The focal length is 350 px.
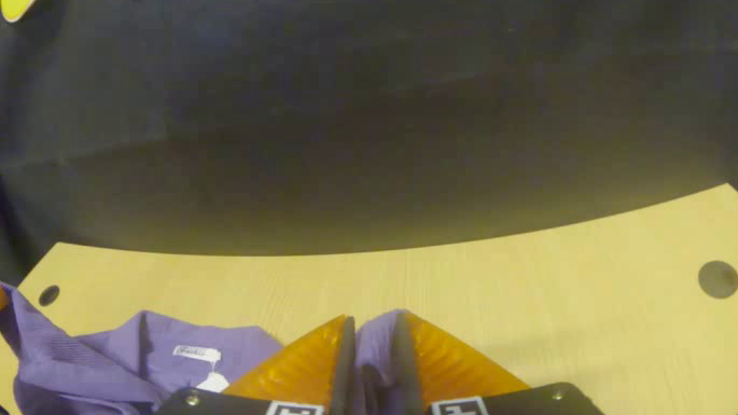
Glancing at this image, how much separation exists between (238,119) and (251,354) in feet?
0.734

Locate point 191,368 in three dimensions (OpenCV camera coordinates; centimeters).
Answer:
(-15.5, 16.9, 24.9)

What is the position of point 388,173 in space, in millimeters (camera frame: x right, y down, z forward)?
(16, -32, 283)

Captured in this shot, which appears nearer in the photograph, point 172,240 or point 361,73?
point 361,73

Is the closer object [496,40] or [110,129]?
[496,40]

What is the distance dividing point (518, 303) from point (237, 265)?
11.21 inches

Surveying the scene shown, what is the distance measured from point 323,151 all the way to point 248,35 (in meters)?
0.123

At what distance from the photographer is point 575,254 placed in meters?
0.271

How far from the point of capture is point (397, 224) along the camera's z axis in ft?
1.042

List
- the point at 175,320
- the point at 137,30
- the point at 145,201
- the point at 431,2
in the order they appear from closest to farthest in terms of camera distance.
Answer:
the point at 431,2 < the point at 137,30 < the point at 175,320 < the point at 145,201

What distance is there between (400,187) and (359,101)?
0.089 m

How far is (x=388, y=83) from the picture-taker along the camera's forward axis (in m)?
0.233

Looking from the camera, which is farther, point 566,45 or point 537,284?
point 537,284

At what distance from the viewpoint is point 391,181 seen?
0.943 feet

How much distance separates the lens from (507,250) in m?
0.301

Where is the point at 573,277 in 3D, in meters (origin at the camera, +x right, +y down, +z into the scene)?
(0.171, 0.074, 0.252)

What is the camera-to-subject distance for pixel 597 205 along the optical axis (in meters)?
0.284

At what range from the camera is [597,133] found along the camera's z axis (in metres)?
0.235

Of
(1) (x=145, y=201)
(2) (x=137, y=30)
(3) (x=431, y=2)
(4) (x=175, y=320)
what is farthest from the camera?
(1) (x=145, y=201)

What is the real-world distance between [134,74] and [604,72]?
416 mm

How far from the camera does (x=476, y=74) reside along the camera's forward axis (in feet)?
0.719

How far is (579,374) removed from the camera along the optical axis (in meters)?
0.181

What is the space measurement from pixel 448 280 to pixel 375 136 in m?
0.152
